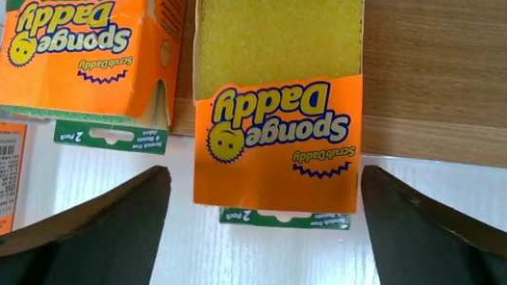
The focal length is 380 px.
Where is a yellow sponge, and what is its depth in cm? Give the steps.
Location: (287, 30)
Edge pixels: (199, 26), (361, 33)
Size in pixels = sqrt((361 - 199)^2 + (33 - 26)^2) = 162 px
True size ≈ 6.7 cm
Depth = focal length * true size / size in pixels = 380 * 6.7 / 162 = 15.7 cm
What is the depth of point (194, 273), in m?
0.21
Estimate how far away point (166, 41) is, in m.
0.18
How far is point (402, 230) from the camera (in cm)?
10.8
